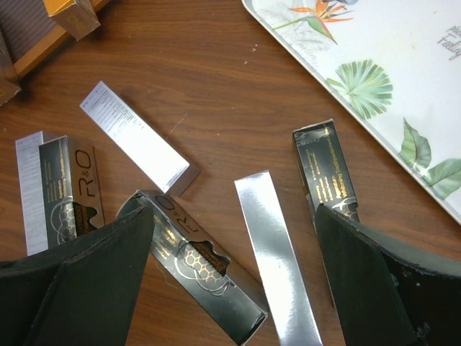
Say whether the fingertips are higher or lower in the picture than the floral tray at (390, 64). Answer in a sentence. The fingertips are lower in the picture.
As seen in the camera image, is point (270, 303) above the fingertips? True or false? False.
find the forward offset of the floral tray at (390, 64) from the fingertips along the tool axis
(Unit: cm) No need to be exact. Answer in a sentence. The fingertips would draw level with the floral tray at (390, 64) after a forward move of 21 cm.
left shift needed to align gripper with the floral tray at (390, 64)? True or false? False.
